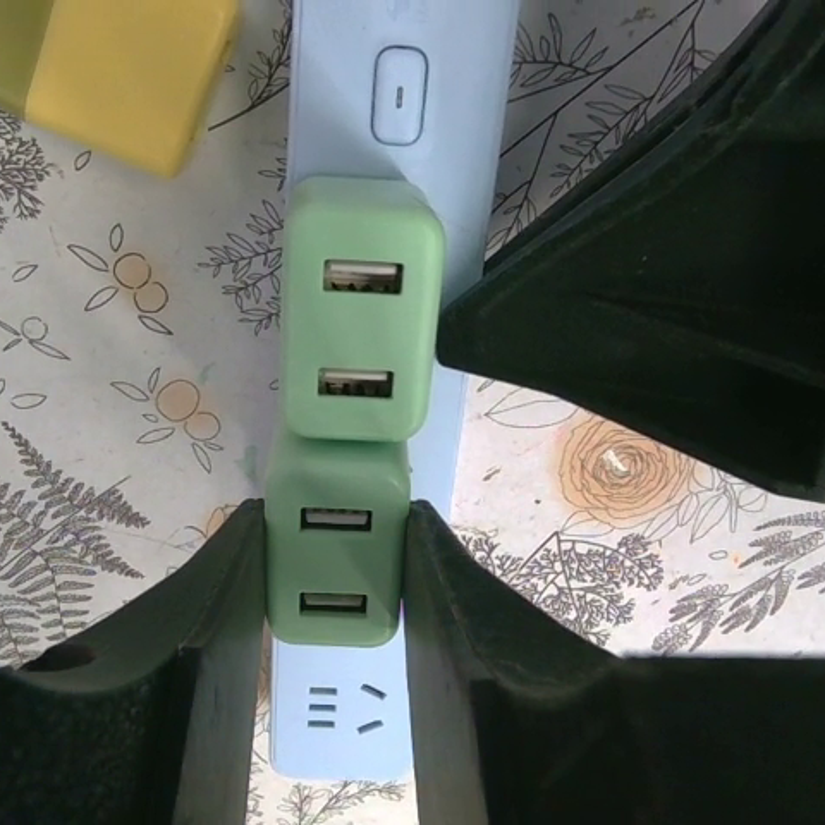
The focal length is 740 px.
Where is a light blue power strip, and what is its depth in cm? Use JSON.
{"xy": [353, 93], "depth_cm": 14.7}
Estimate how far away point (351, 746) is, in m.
0.219
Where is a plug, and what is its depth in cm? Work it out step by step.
Pixel: (363, 227)
Edge pixels: (282, 307), (437, 311)
Size in the image = √((437 − 282)² + (311 − 307)²) = 155 px
Physical size ≈ 2.4 cm
Depth = focal length × physical size / size in the image = 740 × 2.4 / 155 = 11.5 cm
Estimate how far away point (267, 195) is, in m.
0.182
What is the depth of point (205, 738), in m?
0.071
